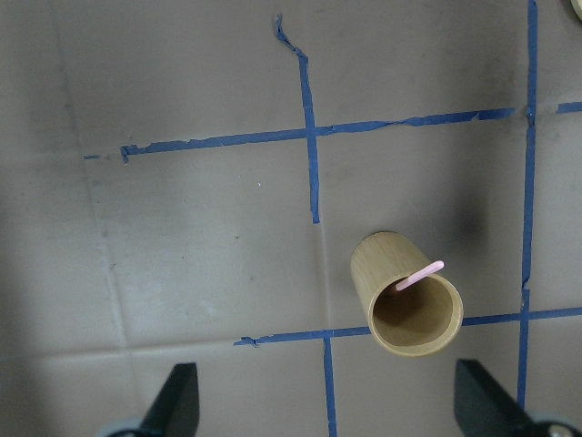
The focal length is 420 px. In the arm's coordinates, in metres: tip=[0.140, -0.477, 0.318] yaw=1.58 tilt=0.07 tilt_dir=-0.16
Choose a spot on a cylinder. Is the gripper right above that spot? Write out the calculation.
Cylinder: pixel (408, 309)
Spot straight below the gripper: (307, 224)
Error right in the picture ~ 0.104 m
Error up in the picture ~ -0.085 m
Picture right, in the arm's axes = (cos(yaw), sin(yaw)) = (cos(1.58), sin(1.58)) = (-0.009, 1.000)
Picture up, in the arm's axes = (-sin(yaw), cos(yaw)) = (-1.000, -0.009)
Move = error right * picture right + error up * picture up = 0.104 * (-0.009, 1.000) + (-0.085) * (-1.000, -0.009) = (0.084, 0.105) m
New position = tip + move = (0.140, -0.477) + (0.084, 0.105) = (0.224, -0.372) m
Length of the move = sqrt(0.084**2 + 0.105**2) = 0.134 m
Lined up (within 0.02 m)? 0.134 >= 0.02, so no
